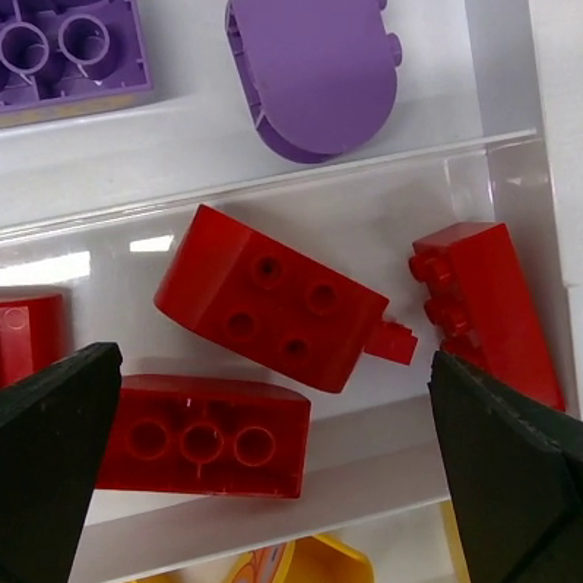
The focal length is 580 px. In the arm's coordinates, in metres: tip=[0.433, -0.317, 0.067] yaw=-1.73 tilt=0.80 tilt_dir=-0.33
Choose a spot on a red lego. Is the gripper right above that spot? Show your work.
Red lego: at (247, 292)
Where the gripper would land: (269, 357)
Offset right in the picture ≈ -0.006 m
Offset up in the picture ≈ 0.017 m
Picture right, in the arm's axes = (cos(yaw), sin(yaw)) = (cos(-1.73), sin(-1.73)) = (-0.159, -0.987)
Picture up, in the arm's axes = (-sin(yaw), cos(yaw)) = (0.987, -0.159)
Move = offset right × picture right + offset up × picture up = -0.006 × (-0.159, -0.987) + 0.017 × (0.987, -0.159) = (0.018, 0.003) m
Target = tip + move = (0.433, -0.317) + (0.018, 0.003) = (0.451, -0.314) m
Distance to move = √(0.018² + 0.003²) = 0.018 m
Lined up (within 0.02 m)? 0.018 < 0.02, so yes
